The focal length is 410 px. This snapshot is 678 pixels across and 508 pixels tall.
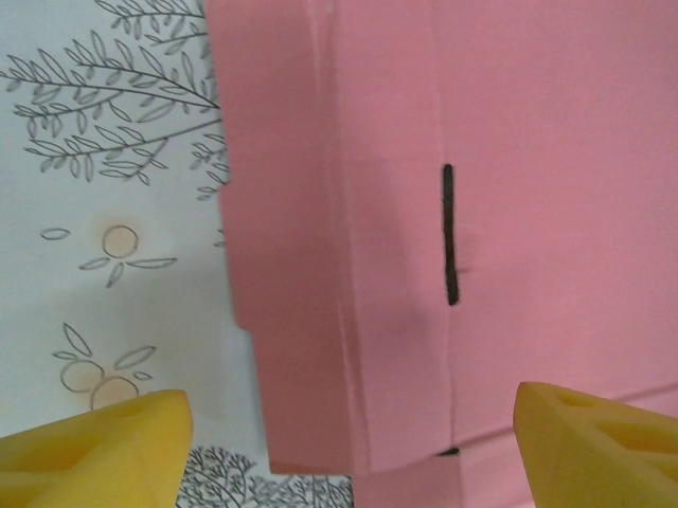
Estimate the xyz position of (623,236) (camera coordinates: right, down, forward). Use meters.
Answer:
(0.092, -0.006, 0.135)

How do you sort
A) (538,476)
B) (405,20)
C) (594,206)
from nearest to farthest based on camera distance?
(538,476) < (405,20) < (594,206)

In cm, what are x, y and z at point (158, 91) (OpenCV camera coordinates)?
(-4.5, -4.0, 10.0)

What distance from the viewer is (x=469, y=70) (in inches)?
4.41

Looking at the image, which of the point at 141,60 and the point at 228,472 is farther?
the point at 228,472

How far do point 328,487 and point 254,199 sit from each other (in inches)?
3.59

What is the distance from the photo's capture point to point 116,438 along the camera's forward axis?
70 mm

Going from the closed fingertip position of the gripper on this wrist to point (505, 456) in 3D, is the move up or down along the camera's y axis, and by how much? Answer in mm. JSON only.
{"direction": "down", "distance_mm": 31}

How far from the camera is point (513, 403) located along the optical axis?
131 mm

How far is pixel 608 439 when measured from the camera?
0.065 metres

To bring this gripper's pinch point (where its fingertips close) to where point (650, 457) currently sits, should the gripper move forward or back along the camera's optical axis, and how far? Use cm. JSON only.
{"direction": "back", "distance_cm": 3.3}

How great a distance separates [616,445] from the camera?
0.209ft

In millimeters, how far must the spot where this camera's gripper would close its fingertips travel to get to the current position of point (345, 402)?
18

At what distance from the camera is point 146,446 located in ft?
0.250

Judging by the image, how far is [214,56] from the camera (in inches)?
3.97

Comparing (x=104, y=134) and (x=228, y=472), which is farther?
(x=228, y=472)

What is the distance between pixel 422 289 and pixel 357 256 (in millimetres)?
22

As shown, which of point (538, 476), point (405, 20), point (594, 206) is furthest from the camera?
point (594, 206)

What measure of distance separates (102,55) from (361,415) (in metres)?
0.111

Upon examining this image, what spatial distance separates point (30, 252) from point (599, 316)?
167 millimetres

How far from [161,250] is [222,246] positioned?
15 millimetres

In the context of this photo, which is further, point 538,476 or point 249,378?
point 249,378

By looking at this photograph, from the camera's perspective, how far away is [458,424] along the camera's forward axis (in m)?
0.126

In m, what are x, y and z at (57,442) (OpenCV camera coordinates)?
(-0.051, 0.033, 0.072)

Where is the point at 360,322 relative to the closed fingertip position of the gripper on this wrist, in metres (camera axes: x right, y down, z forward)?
(0.003, -0.017, 0.014)

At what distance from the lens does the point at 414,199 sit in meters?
0.109

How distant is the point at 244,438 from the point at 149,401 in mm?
43
